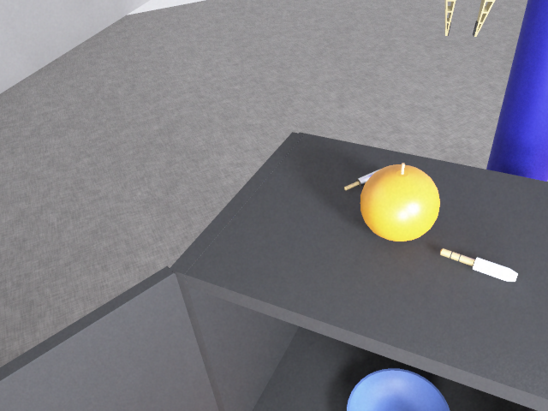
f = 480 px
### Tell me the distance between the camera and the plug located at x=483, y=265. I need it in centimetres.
39.3 cm

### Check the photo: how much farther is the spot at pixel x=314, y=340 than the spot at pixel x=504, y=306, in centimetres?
36.8 cm

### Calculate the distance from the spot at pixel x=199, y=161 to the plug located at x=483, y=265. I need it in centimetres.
224.1 cm

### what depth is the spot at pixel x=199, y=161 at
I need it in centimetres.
254.5 cm

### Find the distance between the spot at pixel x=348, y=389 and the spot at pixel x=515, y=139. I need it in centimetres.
40.2 cm

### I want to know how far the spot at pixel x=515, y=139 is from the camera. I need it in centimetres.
57.1 cm

